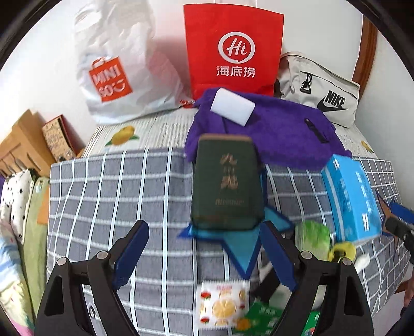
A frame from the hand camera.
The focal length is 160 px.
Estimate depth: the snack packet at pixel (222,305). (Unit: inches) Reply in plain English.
Seen from the camera, the snack packet at pixel (222,305) lies at a depth of 5.5 inches.
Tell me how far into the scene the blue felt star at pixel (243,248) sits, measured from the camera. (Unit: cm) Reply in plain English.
The z-distance from the camera to the blue felt star at pixel (243,248) is 18.9 centimeters.
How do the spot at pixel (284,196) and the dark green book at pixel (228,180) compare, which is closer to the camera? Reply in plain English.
In the depth comparison of the spot at pixel (284,196) and the dark green book at pixel (228,180), the closer one is the dark green book at pixel (228,180).
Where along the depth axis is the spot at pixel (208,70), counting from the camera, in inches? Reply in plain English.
From where the picture was taken, the spot at pixel (208,70) is about 12.6 inches away.
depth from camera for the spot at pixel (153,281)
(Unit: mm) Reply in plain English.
The z-distance from the camera to the spot at pixel (153,281) is 162 millimeters.
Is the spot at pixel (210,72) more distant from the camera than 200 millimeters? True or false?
True.
